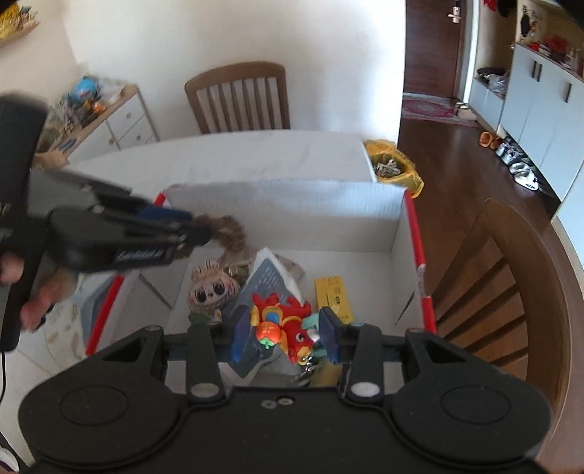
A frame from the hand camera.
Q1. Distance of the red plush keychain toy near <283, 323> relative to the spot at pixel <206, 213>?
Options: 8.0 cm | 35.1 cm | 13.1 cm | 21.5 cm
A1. 21.5 cm

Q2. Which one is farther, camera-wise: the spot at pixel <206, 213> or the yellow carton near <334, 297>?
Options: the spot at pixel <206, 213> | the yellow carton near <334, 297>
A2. the spot at pixel <206, 213>

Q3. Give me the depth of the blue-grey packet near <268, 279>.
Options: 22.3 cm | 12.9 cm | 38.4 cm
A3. 22.3 cm

